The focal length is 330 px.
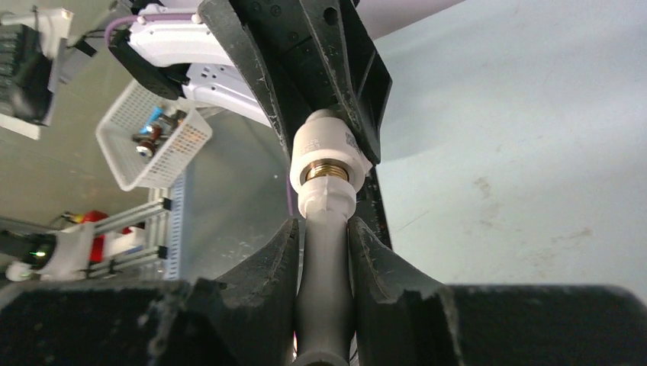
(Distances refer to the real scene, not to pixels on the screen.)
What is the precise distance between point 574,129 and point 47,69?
0.786 m

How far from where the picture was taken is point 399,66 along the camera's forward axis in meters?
0.676

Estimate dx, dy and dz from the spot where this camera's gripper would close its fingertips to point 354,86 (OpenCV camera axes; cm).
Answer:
(1.6, -7.1, 3.1)

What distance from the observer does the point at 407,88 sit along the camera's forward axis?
0.651 metres

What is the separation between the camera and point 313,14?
17.3 cm

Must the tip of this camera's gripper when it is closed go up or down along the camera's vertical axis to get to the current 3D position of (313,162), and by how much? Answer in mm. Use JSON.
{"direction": "up", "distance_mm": 28}

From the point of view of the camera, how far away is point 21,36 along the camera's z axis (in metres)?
0.507

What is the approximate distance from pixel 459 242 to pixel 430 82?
0.310m

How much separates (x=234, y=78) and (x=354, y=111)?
0.389 m

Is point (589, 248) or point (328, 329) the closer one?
point (328, 329)

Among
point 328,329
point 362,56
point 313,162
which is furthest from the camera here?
point 362,56

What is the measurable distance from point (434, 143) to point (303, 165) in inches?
18.59

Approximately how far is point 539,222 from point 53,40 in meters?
0.764

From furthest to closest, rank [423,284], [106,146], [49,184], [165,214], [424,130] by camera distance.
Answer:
1. [49,184]
2. [106,146]
3. [165,214]
4. [424,130]
5. [423,284]

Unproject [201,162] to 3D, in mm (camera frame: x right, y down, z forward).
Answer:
(-314, -54, 828)

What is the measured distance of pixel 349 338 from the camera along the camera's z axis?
0.103 metres

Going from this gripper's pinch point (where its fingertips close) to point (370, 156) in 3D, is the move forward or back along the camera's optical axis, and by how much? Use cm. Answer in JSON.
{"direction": "forward", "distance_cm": 2.3}

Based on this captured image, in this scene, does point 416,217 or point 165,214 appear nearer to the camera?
point 416,217

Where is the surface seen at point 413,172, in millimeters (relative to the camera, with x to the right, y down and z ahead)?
(155, -19, 581)

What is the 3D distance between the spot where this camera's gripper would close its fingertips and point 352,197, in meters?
0.018

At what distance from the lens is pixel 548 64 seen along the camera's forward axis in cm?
54.8

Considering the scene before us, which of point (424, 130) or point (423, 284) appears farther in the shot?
point (424, 130)

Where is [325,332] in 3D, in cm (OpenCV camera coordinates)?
(0.0, 4.5, 9.9)

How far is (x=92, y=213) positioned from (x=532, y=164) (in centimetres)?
196.4

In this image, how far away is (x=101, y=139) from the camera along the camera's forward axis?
2.912 ft

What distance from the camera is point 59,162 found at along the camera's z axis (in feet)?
5.000

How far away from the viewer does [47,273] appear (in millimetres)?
805
